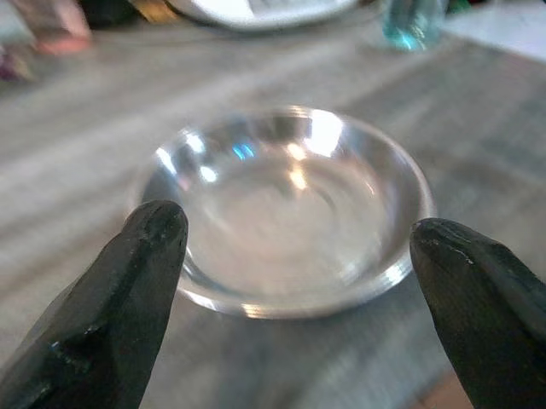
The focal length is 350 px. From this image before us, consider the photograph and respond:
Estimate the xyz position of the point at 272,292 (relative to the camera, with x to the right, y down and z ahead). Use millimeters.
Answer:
(-2, 42, 162)

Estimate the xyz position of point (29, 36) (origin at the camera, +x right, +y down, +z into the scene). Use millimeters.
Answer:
(-252, -170, 352)

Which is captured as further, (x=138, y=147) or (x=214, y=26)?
(x=214, y=26)

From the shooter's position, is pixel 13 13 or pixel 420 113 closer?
pixel 420 113

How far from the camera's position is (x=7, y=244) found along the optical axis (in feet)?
0.654

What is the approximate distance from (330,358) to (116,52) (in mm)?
440

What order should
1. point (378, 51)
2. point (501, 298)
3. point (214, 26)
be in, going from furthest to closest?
point (214, 26) → point (378, 51) → point (501, 298)

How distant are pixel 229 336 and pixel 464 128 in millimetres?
237

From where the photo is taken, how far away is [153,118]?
301 millimetres

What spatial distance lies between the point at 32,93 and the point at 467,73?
1.442ft

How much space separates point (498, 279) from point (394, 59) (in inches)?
14.34

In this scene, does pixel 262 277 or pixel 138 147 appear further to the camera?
pixel 138 147

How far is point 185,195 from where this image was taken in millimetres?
201

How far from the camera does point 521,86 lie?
0.318 meters

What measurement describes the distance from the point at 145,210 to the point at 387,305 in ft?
0.393

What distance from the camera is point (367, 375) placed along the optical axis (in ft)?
0.457

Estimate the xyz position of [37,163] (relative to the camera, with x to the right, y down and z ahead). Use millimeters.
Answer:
(-180, -30, 260)

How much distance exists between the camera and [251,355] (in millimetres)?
147

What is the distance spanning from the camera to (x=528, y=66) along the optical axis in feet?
1.149

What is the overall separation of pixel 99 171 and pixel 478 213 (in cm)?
25.1

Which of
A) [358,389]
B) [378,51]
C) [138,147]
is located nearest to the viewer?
[358,389]

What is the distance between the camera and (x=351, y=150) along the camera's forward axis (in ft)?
0.730

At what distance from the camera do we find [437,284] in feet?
0.281
